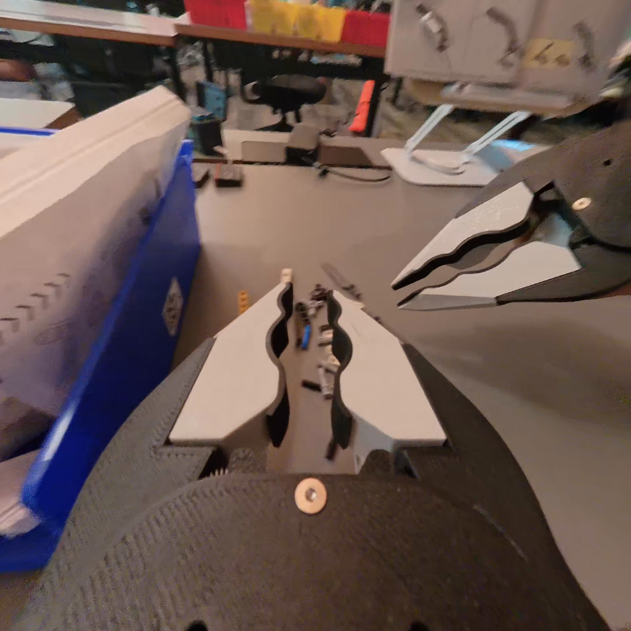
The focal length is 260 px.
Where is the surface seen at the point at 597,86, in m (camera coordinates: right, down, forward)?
(0.436, -0.353, 0.409)

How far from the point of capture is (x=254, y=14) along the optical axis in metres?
1.200

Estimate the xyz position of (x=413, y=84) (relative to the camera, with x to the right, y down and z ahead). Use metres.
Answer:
(0.139, -0.326, 0.373)

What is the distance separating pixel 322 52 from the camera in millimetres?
1331

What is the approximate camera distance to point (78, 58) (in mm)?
1238

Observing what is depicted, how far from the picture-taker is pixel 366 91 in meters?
2.593

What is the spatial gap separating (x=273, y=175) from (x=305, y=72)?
1479mm

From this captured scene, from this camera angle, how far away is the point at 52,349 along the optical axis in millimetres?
109

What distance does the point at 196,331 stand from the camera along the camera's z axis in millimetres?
235

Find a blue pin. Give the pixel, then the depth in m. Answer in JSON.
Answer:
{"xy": [306, 336], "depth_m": 0.236}

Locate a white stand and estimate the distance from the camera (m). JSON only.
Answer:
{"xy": [440, 164], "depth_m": 0.531}

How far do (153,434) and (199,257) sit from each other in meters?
0.268

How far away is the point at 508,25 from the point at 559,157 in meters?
0.354

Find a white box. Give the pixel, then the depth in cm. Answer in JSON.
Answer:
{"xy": [68, 204], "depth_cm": 10.3}

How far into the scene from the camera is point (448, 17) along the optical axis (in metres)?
0.336

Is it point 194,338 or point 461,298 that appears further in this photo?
point 194,338

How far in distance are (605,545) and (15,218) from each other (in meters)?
0.340

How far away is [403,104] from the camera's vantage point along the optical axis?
12.971 ft

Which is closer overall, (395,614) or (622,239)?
(395,614)

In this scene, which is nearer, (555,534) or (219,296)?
(555,534)
